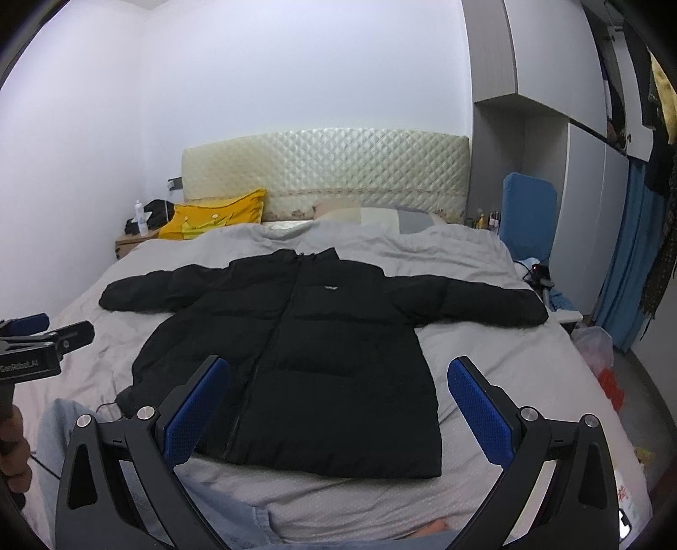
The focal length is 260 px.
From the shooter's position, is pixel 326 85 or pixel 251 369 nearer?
pixel 251 369

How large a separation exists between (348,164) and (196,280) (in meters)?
0.976

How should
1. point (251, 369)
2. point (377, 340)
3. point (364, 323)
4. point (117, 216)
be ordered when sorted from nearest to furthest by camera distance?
point (251, 369) → point (377, 340) → point (364, 323) → point (117, 216)

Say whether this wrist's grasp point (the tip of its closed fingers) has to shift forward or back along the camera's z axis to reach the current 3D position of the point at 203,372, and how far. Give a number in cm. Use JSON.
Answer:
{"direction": "back", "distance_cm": 3.7}

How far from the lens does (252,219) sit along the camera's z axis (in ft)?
4.035

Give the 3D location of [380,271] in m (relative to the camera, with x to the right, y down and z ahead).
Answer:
(0.120, -0.028, 0.716)

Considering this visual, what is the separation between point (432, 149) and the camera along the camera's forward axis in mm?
1173

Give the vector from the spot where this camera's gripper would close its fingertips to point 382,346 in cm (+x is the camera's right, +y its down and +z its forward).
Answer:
(8.1, 8.0, 32.8)

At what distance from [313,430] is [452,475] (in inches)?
7.97

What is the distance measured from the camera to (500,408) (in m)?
0.070

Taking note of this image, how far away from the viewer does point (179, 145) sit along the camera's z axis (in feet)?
4.217

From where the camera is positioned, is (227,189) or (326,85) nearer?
(326,85)

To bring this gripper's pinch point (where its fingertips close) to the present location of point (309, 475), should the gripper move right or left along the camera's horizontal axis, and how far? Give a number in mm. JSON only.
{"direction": "left", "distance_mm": 36}

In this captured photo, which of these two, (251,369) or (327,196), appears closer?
(251,369)

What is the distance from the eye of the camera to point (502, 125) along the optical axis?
41.49 inches

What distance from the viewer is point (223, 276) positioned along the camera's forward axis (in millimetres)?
690

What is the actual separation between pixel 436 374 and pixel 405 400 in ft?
0.353

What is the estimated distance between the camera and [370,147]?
1.209m

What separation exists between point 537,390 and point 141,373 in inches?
28.99

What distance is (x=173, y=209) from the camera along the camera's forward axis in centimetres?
139.0

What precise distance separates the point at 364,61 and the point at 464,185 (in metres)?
0.896

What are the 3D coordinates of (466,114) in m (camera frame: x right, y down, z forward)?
(0.735, -0.956, 1.120)

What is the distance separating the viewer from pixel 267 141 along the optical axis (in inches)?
48.20

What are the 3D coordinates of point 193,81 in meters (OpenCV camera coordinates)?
(-0.897, -1.253, 1.075)

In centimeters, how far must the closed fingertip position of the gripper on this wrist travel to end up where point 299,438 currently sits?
21.4

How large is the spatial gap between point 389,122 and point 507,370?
1.300m

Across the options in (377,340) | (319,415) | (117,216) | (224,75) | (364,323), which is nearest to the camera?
(319,415)
